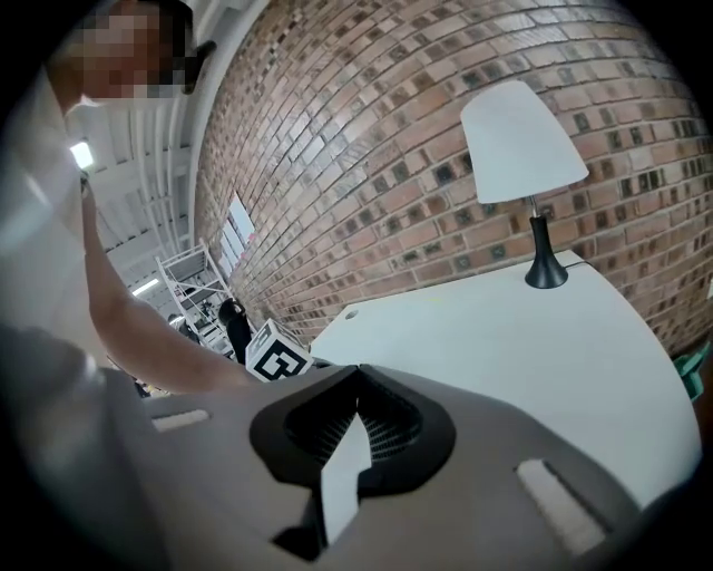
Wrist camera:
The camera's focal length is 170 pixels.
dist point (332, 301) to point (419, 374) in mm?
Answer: 617 millimetres
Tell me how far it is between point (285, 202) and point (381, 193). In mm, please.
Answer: 452 millimetres
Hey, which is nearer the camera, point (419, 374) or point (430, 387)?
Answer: point (430, 387)
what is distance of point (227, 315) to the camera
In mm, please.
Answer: 1043 millimetres
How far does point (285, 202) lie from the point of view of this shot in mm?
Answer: 669 millimetres
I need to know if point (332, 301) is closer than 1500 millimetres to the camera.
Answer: yes
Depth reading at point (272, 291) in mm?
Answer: 1143 millimetres
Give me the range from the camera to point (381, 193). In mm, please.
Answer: 461 millimetres
